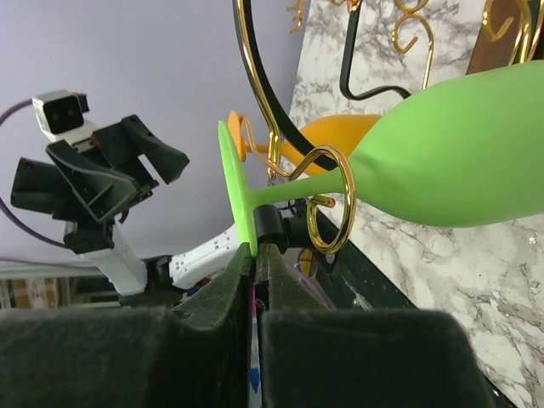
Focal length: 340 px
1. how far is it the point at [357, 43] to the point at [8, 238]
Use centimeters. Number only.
86.4
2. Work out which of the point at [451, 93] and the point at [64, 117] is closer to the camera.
point at [451, 93]
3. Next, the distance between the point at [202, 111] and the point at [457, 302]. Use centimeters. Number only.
65.3
